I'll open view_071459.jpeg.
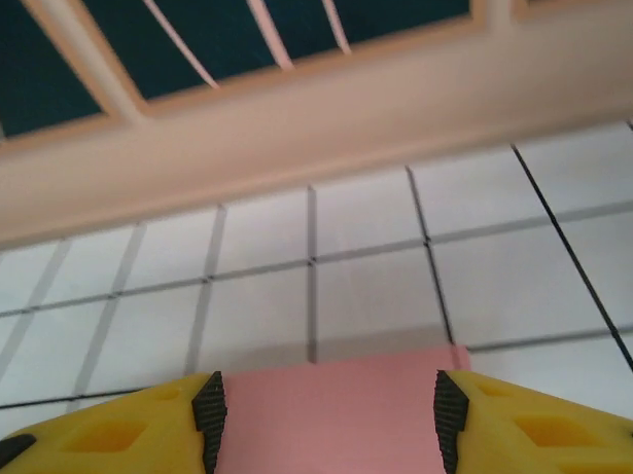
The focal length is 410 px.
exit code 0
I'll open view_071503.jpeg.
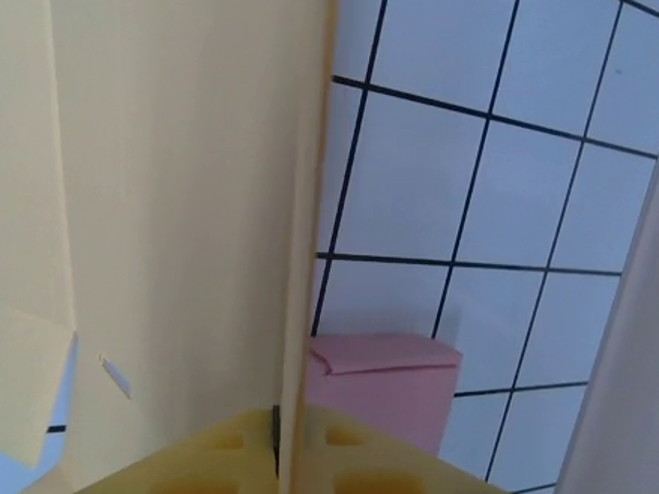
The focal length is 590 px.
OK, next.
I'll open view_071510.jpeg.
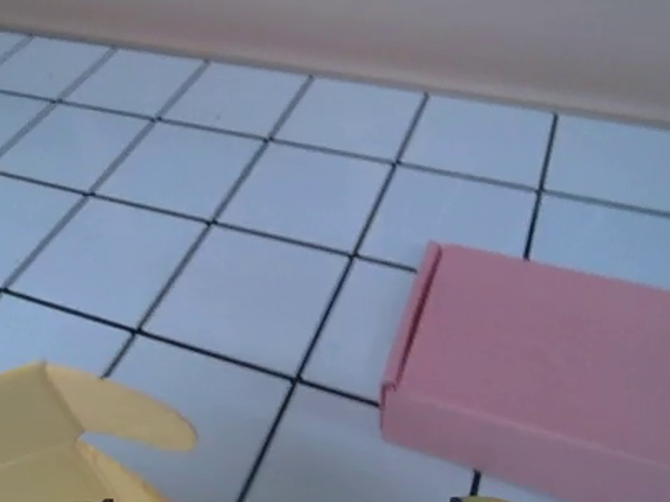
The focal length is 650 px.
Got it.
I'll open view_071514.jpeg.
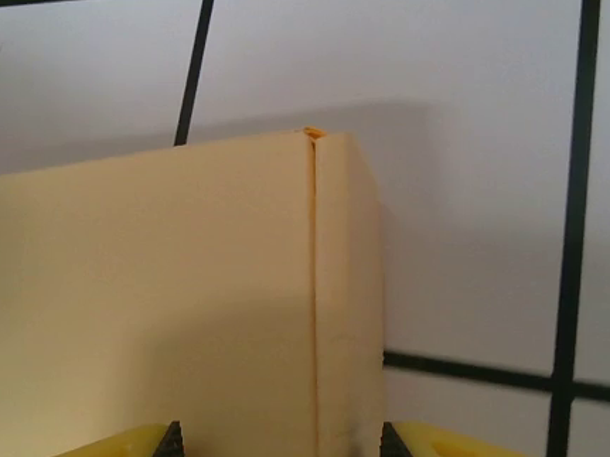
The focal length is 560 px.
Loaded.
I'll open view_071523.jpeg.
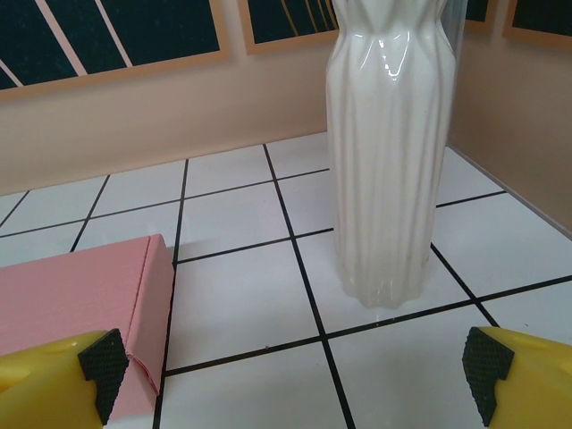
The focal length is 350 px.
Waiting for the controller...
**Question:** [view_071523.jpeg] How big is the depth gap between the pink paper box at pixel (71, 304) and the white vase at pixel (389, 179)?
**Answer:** 34 millimetres.

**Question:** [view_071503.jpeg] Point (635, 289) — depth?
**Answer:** 534 millimetres.

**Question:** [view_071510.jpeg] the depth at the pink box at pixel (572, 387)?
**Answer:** 294 millimetres.

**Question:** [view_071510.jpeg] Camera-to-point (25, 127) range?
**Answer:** 521 millimetres.

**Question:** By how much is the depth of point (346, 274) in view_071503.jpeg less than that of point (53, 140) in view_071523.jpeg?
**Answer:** 80 millimetres.

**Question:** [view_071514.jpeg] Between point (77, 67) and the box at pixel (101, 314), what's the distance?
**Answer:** 101 millimetres.

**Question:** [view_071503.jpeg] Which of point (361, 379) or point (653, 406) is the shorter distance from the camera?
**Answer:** Point (361, 379).

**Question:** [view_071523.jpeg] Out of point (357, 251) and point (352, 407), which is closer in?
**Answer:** Point (352, 407).

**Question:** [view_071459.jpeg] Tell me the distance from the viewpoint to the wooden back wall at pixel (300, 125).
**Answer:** 410 millimetres.

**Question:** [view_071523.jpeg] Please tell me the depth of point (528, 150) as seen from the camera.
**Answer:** 349 millimetres.

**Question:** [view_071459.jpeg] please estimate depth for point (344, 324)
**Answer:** 308 millimetres.

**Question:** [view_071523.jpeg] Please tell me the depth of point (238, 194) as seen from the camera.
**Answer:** 365 millimetres.

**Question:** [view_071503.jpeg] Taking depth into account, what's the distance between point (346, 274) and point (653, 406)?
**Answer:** 335 millimetres.

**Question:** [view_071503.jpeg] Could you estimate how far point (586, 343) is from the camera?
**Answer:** 524 millimetres.

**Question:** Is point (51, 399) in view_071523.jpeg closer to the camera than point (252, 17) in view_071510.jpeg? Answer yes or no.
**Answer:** Yes.

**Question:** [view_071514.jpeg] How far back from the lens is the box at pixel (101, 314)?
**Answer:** 106 millimetres.

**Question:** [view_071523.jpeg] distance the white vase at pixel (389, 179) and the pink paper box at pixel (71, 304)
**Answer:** 193 millimetres.

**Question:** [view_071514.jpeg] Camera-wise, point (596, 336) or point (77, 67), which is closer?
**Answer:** Point (596, 336).

